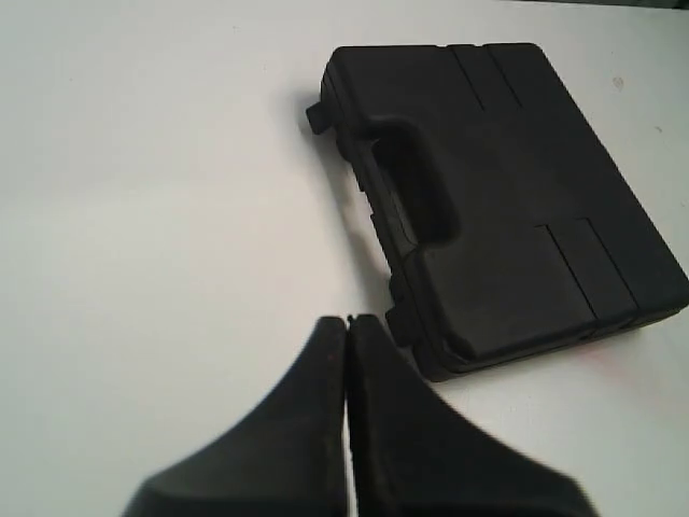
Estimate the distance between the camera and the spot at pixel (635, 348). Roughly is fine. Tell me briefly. 42 cm, roughly.
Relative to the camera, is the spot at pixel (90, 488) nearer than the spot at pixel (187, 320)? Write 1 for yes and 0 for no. 1
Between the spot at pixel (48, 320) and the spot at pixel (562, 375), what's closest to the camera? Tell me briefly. The spot at pixel (48, 320), by the look of it.
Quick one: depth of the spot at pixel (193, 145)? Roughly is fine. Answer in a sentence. I'd say 41 cm.
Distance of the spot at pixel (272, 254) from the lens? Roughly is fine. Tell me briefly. About 38 cm.
